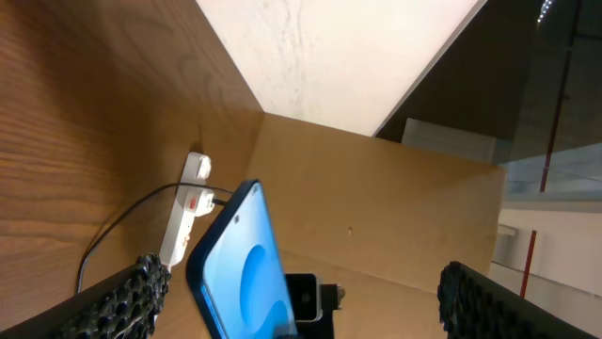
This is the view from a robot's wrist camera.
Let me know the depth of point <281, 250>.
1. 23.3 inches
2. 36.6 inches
2

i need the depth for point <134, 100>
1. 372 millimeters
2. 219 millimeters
1

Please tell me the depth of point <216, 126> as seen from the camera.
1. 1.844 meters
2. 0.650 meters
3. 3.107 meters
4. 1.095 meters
2

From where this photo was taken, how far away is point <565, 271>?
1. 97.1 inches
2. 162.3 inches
1

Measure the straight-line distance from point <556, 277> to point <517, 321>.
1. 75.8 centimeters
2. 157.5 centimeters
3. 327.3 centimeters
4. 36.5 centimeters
3

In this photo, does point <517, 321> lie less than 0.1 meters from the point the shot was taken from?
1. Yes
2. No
1

